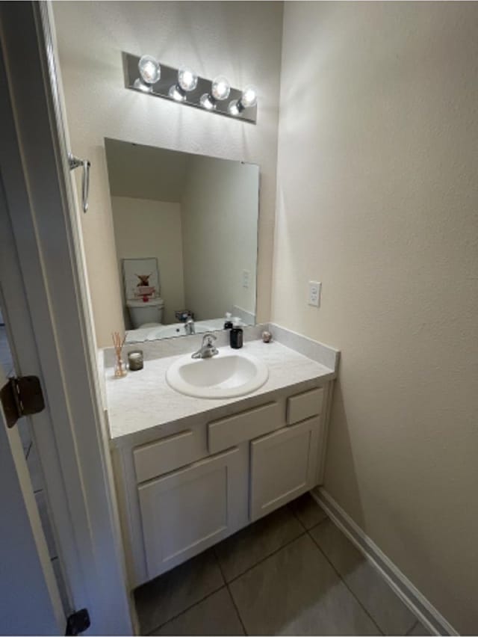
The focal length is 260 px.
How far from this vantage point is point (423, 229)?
826 millimetres

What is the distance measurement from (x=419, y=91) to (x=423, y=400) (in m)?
0.97

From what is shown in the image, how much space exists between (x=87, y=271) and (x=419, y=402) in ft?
4.37

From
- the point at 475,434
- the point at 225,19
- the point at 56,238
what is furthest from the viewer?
the point at 225,19

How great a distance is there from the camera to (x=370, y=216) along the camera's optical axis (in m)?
0.98

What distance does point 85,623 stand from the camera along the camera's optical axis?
0.67 m

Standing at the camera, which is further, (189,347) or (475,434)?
(189,347)

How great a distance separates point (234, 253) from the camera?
1.45 meters

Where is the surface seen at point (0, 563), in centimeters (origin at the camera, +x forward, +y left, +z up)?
(52, 47, -48)

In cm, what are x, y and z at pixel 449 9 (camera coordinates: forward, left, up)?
(71, -57, 83)

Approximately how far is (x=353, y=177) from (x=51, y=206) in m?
1.02

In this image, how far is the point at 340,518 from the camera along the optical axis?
4.22 ft

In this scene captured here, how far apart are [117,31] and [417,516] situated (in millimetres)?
2109

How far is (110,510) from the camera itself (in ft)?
2.12

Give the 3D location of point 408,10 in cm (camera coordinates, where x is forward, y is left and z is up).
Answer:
(80, -51, 94)

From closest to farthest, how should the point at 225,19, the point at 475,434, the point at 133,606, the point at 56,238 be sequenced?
the point at 56,238 → the point at 475,434 → the point at 133,606 → the point at 225,19

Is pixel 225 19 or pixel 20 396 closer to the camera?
pixel 20 396

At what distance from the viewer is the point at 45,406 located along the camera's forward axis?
0.51 m

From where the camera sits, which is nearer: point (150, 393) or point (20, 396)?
point (20, 396)

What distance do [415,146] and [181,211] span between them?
3.14ft

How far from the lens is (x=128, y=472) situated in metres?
0.84

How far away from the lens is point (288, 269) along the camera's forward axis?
1.41m

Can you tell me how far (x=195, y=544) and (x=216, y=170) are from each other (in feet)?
5.37
